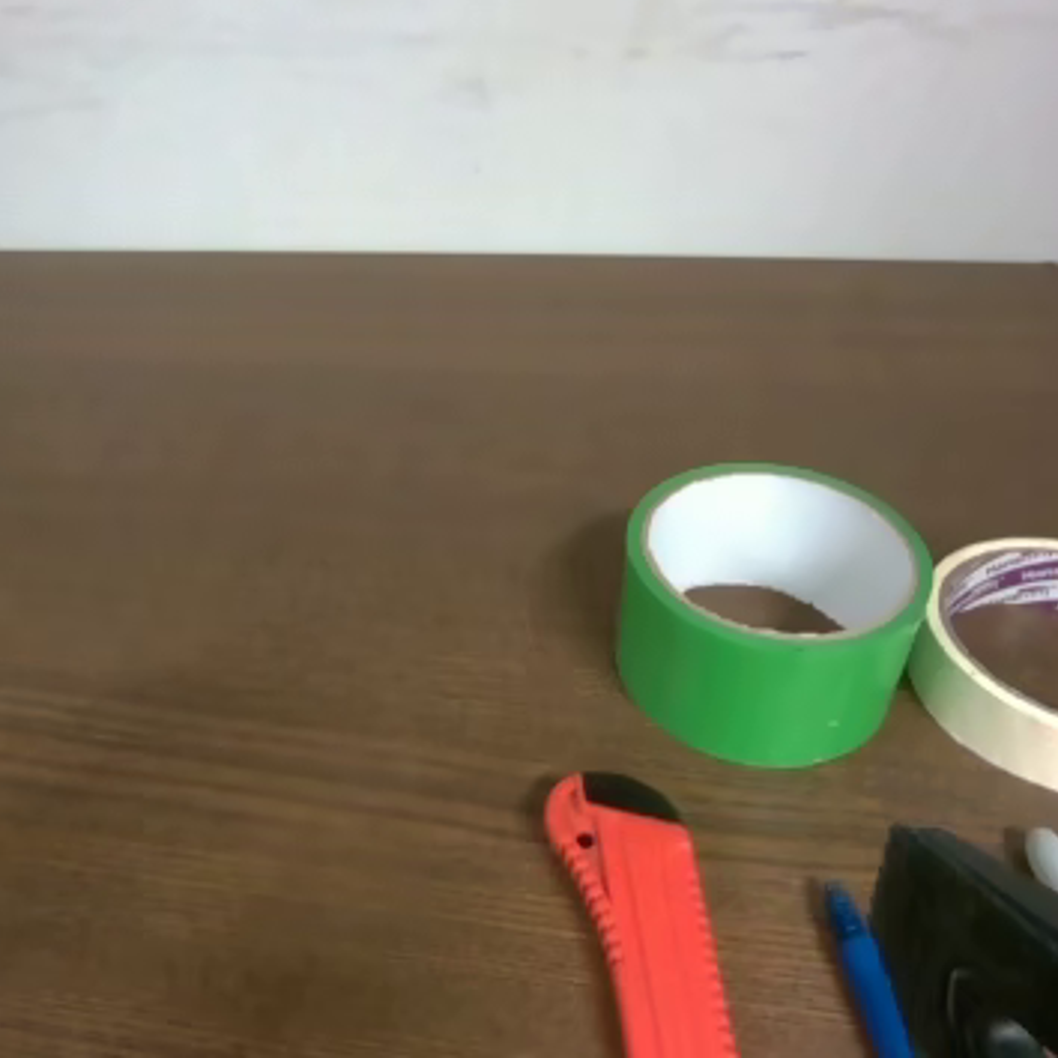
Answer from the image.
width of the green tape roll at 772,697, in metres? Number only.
0.081
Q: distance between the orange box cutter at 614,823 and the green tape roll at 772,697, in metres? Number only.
0.058
